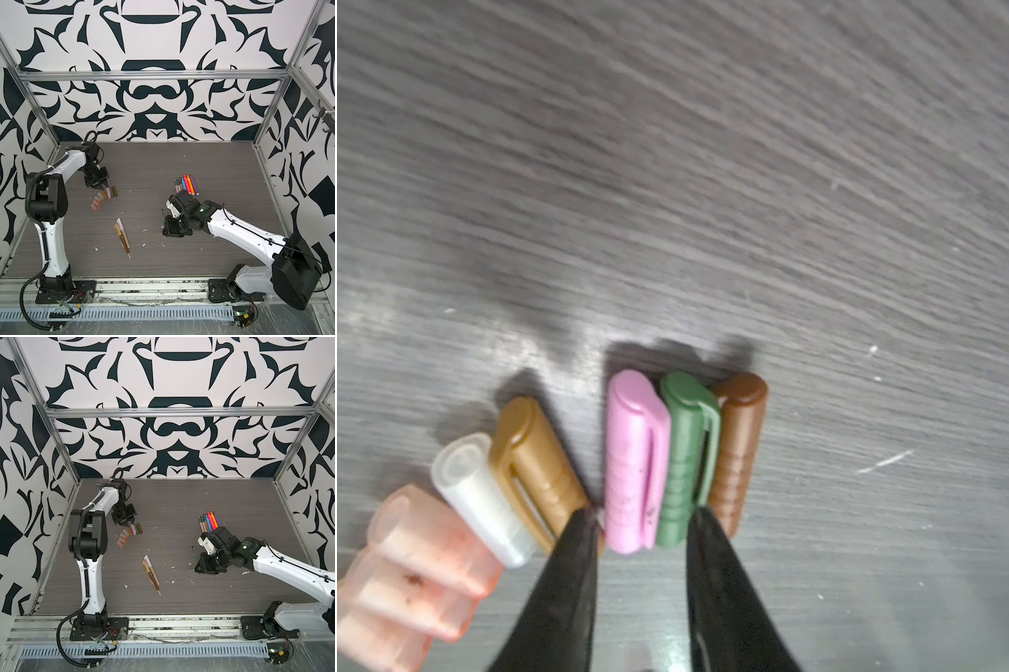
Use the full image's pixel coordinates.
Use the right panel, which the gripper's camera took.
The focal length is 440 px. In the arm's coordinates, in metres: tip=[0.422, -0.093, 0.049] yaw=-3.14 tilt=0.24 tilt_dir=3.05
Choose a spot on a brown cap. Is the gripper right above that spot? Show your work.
Brown cap: at (739, 449)
Spot straight below the gripper: (615, 456)
Gap right in the picture ≈ 0.035 m
Gap up in the picture ≈ -0.005 m
Picture right, in the arm's axes = (cos(yaw), sin(yaw)) = (cos(-3.14), sin(-3.14)) = (-1.000, -0.002)
Picture up, in the arm's axes = (-sin(yaw), cos(yaw)) = (0.002, -1.000)
Move = gap right · picture right + gap up · picture up = 0.035 · (-1.000, -0.002) + (-0.005) · (0.002, -1.000) = (-0.035, 0.005) m
New position = tip + move = (0.422, -0.093) + (-0.035, 0.005) = (0.387, -0.088) m
Distance to move = √((-0.035)² + 0.005²) = 0.035 m
Lined up (within 0.02 m)? 0.035 ≥ 0.02, so no
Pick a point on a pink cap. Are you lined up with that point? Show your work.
Pink cap: at (631, 462)
Spot straight below the gripper: (615, 456)
Gap right in the picture ≈ 0.004 m
Gap up in the picture ≈ -0.002 m
Picture right, in the arm's axes = (cos(yaw), sin(yaw)) = (cos(-3.14), sin(-3.14)) = (-1.000, -0.002)
Picture up, in the arm's axes = (-sin(yaw), cos(yaw)) = (0.002, -1.000)
Move = gap right · picture right + gap up · picture up = 0.004 · (-1.000, -0.002) + (-0.002) · (0.002, -1.000) = (-0.004, 0.002) m
New position = tip + move = (0.422, -0.093) + (-0.004, 0.002) = (0.418, -0.091) m
Distance to move = √((-0.004)² + 0.002²) = 0.004 m
Lined up (within 0.02 m)? 0.004 < 0.02, so yes
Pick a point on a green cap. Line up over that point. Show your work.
Green cap: at (684, 454)
Spot straight below the gripper: (615, 456)
Gap right in the picture ≈ 0.019 m
Gap up in the picture ≈ -0.003 m
Picture right, in the arm's axes = (cos(yaw), sin(yaw)) = (cos(-3.14), sin(-3.14)) = (-1.000, -0.002)
Picture up, in the arm's axes = (-sin(yaw), cos(yaw)) = (0.002, -1.000)
Move = gap right · picture right + gap up · picture up = 0.019 · (-1.000, -0.002) + (-0.003) · (0.002, -1.000) = (-0.019, 0.003) m
New position = tip + move = (0.422, -0.093) + (-0.019, 0.003) = (0.403, -0.090) m
Distance to move = √((-0.019)² + 0.003²) = 0.019 m
Lined up before the move (within 0.02 m)? 0.019 < 0.02, so yes
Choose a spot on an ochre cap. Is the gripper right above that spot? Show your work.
Ochre cap: at (533, 462)
Spot straight below the gripper: (615, 456)
Gap right in the picture ≈ -0.021 m
Gap up in the picture ≈ 0.004 m
Picture right, in the arm's axes = (cos(yaw), sin(yaw)) = (cos(-3.14), sin(-3.14)) = (-1.000, -0.002)
Picture up, in the arm's axes = (-sin(yaw), cos(yaw)) = (0.002, -1.000)
Move = gap right · picture right + gap up · picture up = -0.021 · (-1.000, -0.002) + 0.004 · (0.002, -1.000) = (0.021, -0.004) m
New position = tip + move = (0.422, -0.093) + (0.021, -0.004) = (0.443, -0.097) m
Distance to move = √(0.021² + (-0.004)²) = 0.021 m
Lined up (within 0.02 m)? 0.021 ≥ 0.02, so no
